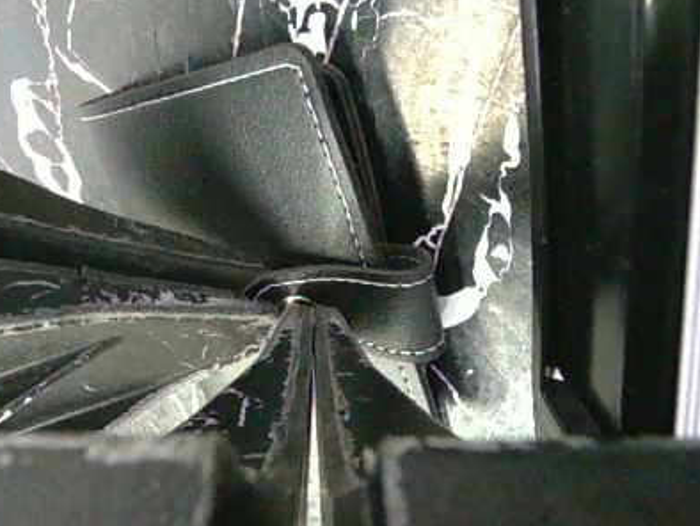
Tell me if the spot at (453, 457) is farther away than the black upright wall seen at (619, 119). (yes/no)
no

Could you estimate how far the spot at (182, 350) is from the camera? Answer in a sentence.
I'd estimate 0.133m.

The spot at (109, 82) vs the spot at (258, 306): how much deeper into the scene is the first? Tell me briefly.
Looks like 0.037m.

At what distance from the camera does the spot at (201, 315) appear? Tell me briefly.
0.128m, roughly.

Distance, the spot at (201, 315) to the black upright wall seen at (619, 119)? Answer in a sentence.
The distance is about 0.082m.

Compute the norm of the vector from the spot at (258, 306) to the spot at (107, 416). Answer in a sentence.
The distance is about 0.038m.

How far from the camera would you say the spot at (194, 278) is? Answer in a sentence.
That's 0.141m.

